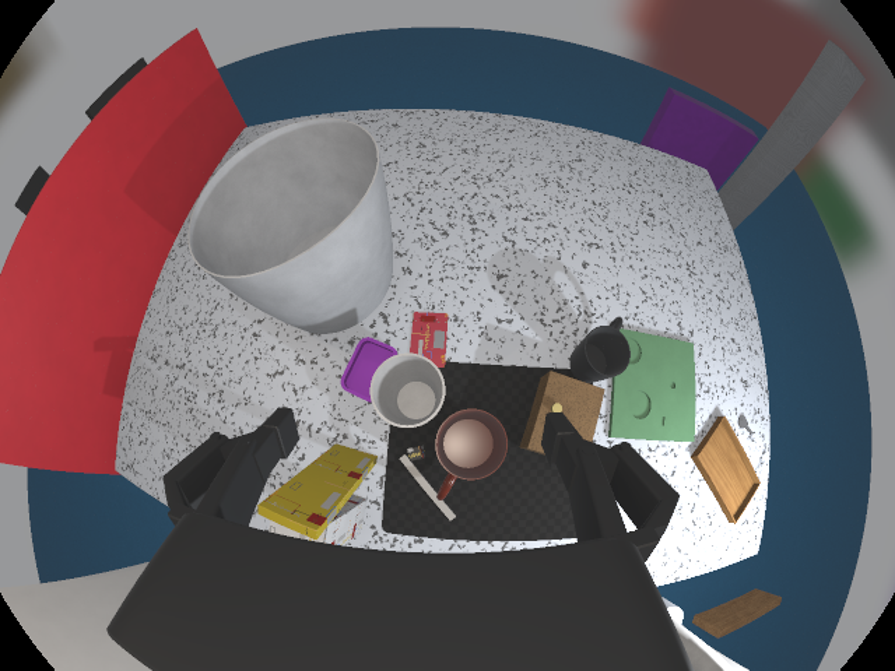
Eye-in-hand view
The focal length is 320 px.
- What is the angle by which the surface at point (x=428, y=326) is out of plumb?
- 90 deg
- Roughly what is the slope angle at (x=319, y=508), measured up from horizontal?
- 70 deg
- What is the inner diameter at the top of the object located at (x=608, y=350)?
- 2.7 in
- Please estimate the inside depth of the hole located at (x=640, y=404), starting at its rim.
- 0.2 in
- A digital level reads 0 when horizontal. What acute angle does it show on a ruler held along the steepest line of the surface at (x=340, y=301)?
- 85 deg
